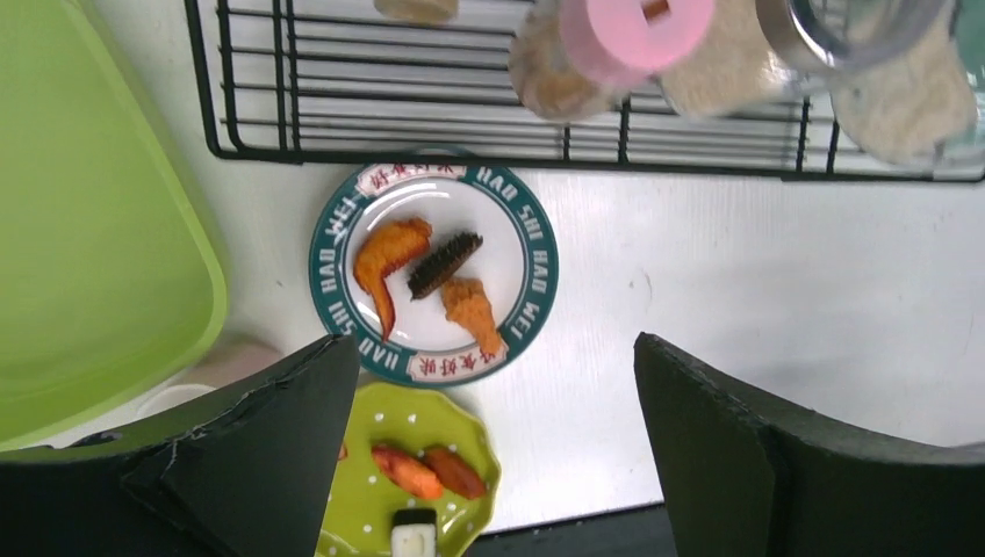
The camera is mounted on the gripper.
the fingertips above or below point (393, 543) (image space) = above
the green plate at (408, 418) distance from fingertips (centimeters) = 32.6
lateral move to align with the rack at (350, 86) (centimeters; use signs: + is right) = -11.5
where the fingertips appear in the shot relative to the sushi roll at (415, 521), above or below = above
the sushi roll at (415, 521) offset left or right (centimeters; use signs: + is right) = -7.4
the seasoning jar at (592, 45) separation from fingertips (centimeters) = 11.0
